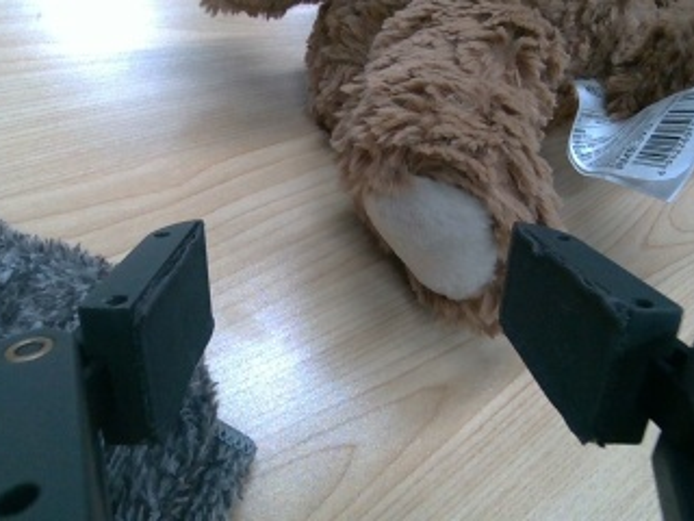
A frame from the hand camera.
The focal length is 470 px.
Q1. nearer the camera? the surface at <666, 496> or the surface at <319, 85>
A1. The surface at <666, 496>

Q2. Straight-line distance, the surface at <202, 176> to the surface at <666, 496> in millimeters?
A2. Roughly 181 millimetres

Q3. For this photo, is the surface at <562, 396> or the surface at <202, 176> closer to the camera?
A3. The surface at <562, 396>

